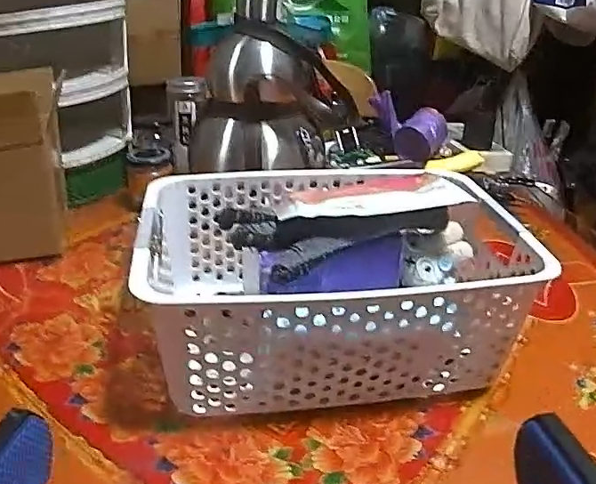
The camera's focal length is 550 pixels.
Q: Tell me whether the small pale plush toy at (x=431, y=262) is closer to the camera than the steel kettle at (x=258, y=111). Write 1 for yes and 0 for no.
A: 1
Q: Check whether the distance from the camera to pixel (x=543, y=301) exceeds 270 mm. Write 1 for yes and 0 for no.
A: 1
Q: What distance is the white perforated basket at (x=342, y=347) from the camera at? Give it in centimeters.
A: 35.5 cm or so.
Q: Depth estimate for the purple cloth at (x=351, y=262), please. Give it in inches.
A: 16.7 in.
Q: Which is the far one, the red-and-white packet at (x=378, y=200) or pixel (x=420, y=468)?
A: The more distant is the red-and-white packet at (x=378, y=200).
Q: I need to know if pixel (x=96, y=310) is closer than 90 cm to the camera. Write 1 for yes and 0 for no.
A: 1
